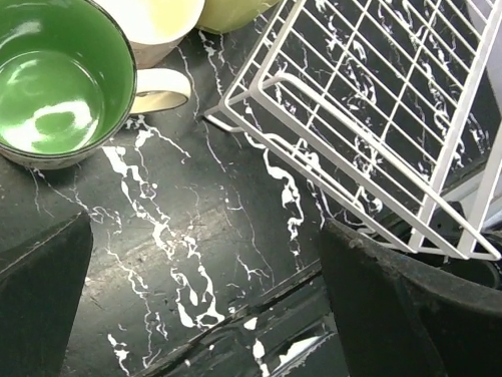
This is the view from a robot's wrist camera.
Is the rack located at (366,63) positioned on the right or on the left of the green mug located at (45,78), as seen in the image? Answer in JSON. -> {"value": "right"}
The green mug located at (45,78) is fixed in place. Closer to the camera or farther from it: which way does the rack located at (366,63) have to go to reach it? Answer in JSON. -> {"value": "closer"}
